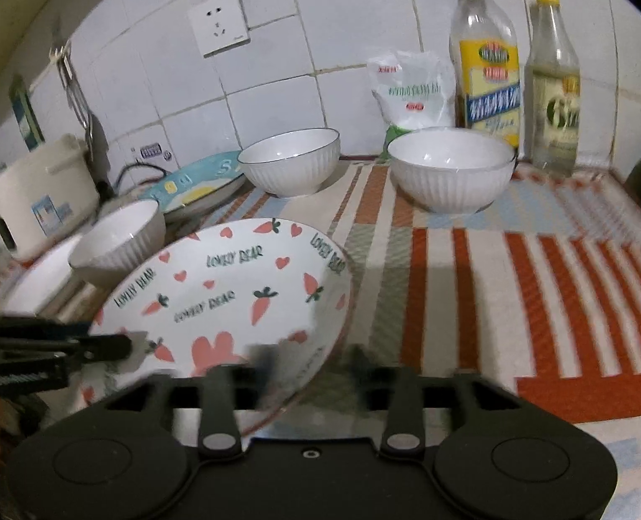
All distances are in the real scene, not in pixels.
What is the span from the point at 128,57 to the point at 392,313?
0.60 m

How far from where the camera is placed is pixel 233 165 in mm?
465

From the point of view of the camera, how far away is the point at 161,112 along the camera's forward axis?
46.9 cm

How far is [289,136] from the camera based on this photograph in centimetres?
38.1

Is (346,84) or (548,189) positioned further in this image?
(346,84)

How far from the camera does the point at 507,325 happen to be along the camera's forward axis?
0.542 feet

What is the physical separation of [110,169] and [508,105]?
77.1 centimetres

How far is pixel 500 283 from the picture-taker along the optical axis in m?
0.19

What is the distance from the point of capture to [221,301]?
0.737 ft

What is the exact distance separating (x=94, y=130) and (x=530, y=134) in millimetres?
816

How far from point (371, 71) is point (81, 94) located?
61.0 cm

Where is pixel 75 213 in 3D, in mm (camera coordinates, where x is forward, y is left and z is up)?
(493, 503, 107)

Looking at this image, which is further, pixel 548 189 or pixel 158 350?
pixel 548 189

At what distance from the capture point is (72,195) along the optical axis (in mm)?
481

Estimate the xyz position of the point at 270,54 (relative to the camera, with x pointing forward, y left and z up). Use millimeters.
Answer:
(373, 68, 296)

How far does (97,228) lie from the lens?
299mm

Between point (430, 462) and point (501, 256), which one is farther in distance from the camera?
point (501, 256)
